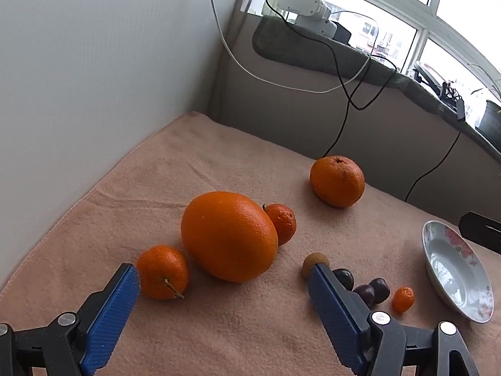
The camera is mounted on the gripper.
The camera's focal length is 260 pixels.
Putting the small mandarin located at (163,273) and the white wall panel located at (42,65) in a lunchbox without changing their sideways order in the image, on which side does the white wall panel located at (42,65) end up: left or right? left
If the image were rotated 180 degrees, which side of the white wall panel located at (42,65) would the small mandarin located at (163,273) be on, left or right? left
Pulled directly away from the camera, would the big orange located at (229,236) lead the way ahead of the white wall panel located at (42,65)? yes
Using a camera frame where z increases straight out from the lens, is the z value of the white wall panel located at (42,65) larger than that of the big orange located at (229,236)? no
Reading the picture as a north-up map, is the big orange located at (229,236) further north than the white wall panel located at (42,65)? no
